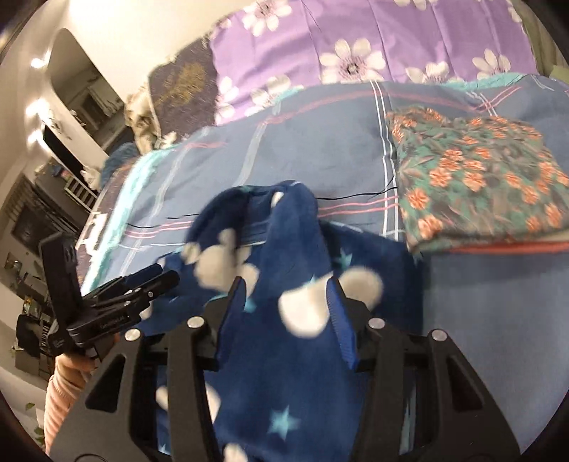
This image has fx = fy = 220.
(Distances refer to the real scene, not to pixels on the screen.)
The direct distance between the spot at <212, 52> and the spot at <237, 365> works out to 1.154 meters.
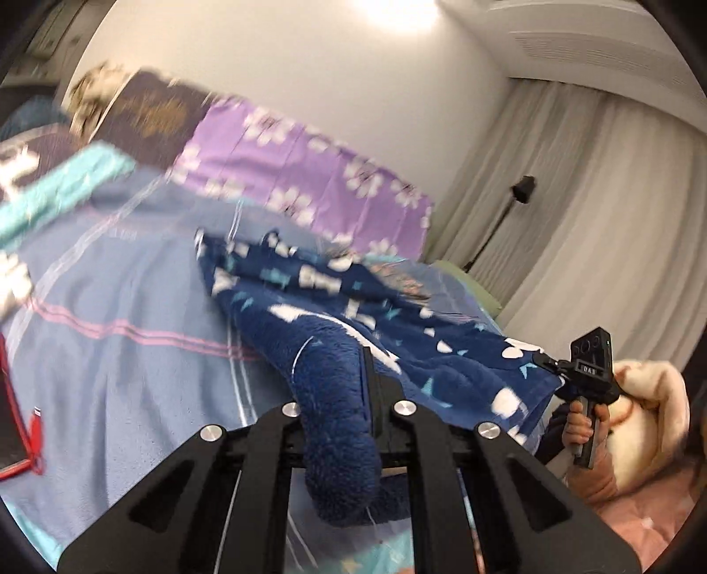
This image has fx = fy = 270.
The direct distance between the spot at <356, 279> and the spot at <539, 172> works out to 1.642 meters.
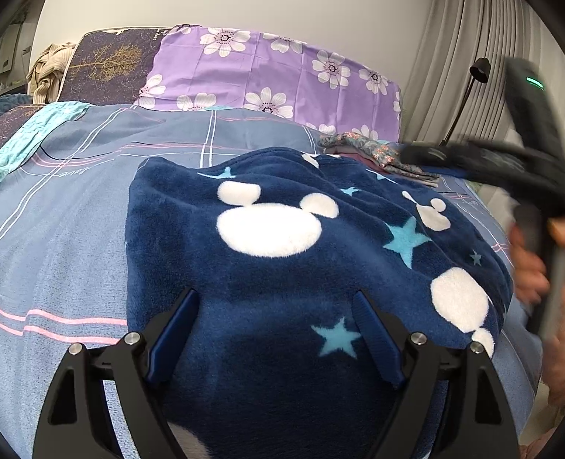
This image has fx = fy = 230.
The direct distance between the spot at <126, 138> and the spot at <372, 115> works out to 1.260 meters.
